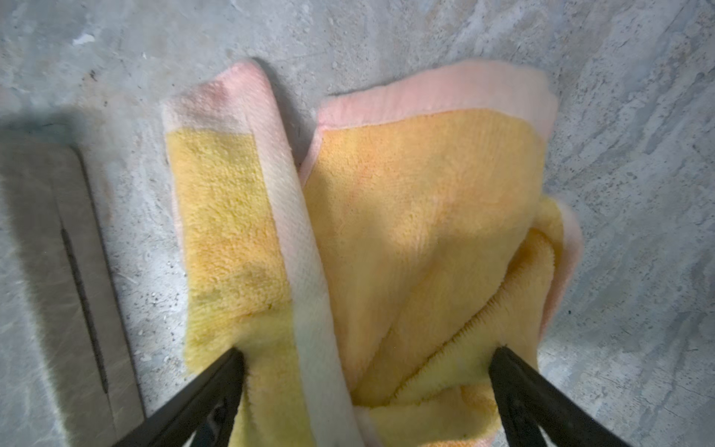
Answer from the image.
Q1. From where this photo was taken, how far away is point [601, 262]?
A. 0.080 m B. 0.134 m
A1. B.

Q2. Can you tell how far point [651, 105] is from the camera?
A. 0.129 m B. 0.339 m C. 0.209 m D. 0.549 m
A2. A.

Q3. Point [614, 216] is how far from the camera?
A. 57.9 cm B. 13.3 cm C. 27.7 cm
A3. B.

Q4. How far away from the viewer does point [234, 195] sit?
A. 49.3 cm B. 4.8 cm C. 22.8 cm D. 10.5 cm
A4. D.

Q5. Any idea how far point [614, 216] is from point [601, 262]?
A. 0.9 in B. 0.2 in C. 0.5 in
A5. A.

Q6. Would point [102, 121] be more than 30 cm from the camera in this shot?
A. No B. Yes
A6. A.

